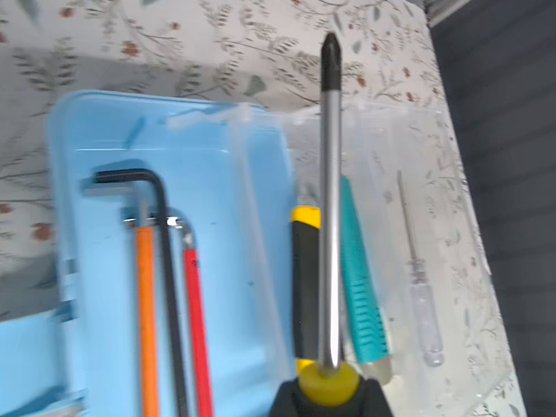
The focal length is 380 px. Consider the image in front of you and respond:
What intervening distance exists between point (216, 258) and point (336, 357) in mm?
244

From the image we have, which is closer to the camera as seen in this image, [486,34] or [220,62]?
[220,62]

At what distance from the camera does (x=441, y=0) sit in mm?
669

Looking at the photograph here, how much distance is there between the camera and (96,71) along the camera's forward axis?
31.3 cm

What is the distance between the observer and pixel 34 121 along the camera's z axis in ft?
0.928

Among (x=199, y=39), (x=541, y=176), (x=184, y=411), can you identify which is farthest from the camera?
(x=541, y=176)

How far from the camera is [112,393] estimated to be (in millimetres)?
270

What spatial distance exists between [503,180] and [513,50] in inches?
8.08

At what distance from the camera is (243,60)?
392mm

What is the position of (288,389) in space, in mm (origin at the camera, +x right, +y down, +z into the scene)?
(3, 39, 91)

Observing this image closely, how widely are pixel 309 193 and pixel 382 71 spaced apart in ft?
1.031

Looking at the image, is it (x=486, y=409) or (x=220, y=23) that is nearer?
(x=220, y=23)

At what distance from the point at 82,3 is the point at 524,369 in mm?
753

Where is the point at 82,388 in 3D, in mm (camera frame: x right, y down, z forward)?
(-93, 81, 203)

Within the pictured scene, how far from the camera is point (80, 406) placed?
204 millimetres

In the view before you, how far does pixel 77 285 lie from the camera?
8.33 inches

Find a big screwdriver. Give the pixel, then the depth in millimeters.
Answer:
(330, 210), 93 millimeters

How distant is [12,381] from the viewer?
218 millimetres
